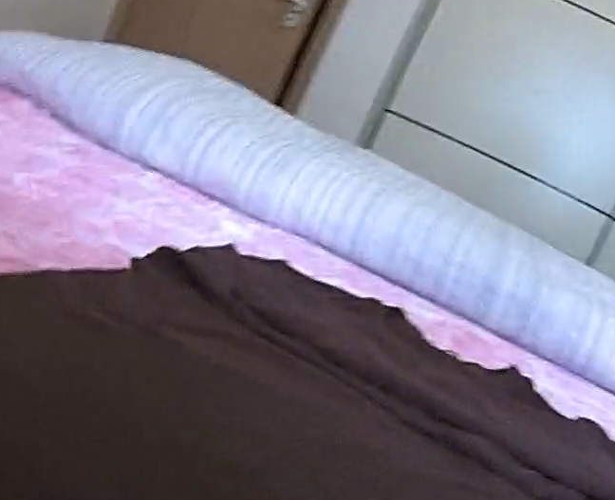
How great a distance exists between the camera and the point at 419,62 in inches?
93.71

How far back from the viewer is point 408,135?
7.922 ft

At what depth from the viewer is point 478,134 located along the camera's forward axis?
235.3 cm

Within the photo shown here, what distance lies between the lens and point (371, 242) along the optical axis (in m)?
0.958

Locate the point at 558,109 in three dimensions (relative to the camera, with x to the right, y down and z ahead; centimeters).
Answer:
(83.5, -49.8, 226.7)

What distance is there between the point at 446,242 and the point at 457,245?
0.017 metres

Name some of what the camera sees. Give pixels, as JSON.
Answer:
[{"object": "garment", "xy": [154, 414]}, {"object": "rolled white duvet", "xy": [381, 203]}]

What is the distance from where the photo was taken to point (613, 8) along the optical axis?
2.181 m

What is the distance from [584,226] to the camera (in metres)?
2.260

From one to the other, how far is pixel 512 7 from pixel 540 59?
0.209 metres

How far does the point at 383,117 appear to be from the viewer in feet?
7.975

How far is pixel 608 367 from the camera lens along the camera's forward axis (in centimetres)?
89.6

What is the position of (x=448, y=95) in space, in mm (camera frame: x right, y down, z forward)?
(473, -542, 2369)

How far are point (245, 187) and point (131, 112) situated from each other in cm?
24.1

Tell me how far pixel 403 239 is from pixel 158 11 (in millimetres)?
1876
